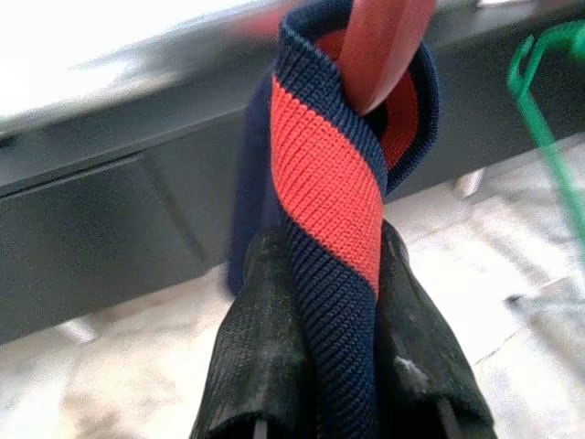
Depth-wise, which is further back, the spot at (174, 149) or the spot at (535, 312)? The spot at (535, 312)
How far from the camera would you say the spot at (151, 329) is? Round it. 37 inches
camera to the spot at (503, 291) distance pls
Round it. 34 inches
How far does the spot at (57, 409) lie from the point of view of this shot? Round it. 33 inches
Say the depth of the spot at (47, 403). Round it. 34 inches
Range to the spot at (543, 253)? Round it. 37 inches
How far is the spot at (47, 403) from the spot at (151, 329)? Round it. 11 inches
